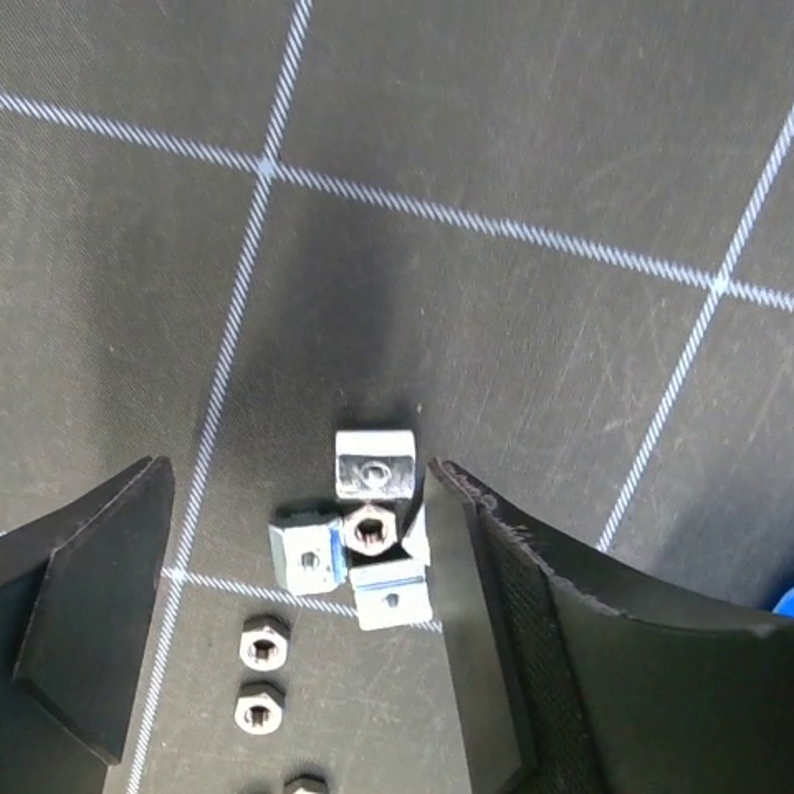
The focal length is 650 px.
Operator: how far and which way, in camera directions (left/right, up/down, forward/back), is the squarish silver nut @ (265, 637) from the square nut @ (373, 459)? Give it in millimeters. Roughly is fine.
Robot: left 28, then down 50, then forward 14
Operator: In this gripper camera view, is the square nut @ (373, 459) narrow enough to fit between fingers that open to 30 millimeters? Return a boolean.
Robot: True
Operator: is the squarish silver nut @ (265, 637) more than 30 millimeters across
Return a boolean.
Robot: False
